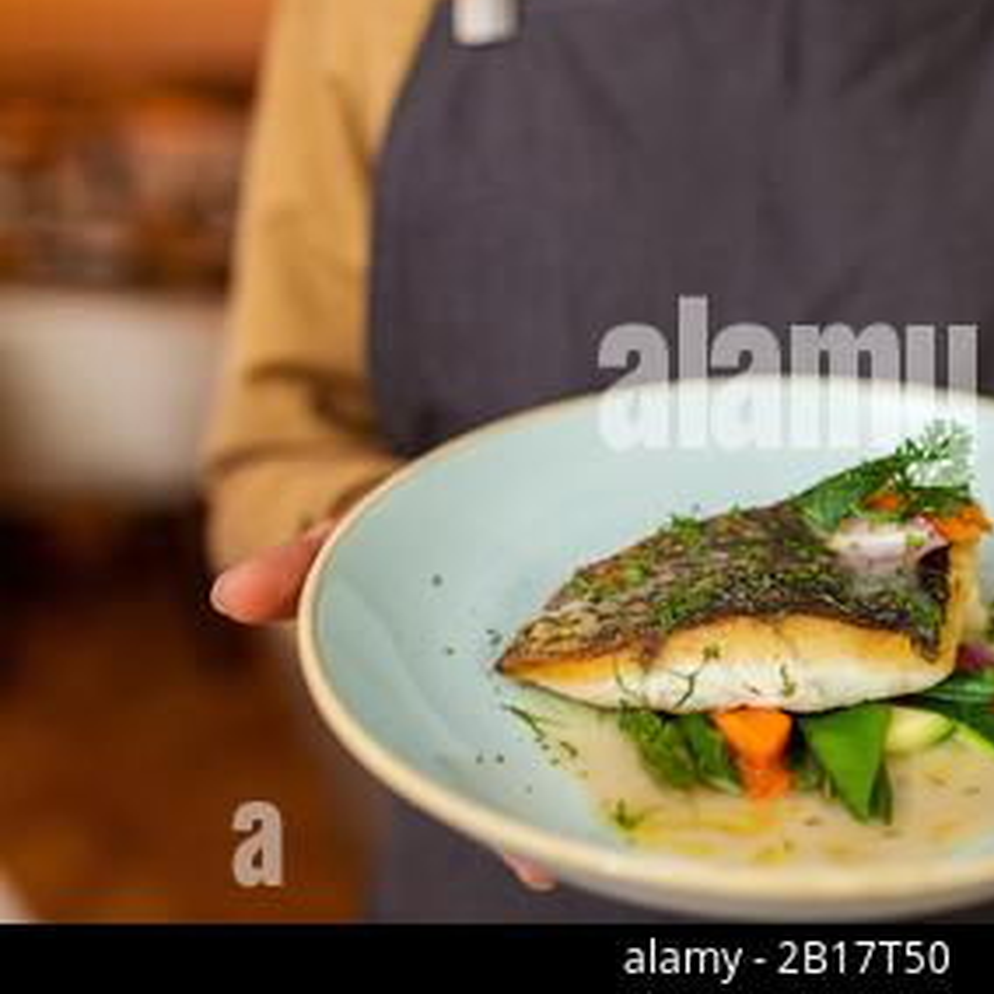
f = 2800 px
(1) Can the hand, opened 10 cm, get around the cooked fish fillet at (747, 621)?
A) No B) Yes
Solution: B) Yes
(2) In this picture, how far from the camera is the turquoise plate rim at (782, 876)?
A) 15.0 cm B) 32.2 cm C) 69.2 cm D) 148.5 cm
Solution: C) 69.2 cm
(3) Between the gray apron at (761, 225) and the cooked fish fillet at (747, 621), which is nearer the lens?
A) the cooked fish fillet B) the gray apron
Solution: A) the cooked fish fillet
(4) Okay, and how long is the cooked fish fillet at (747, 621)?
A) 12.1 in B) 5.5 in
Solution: B) 5.5 in
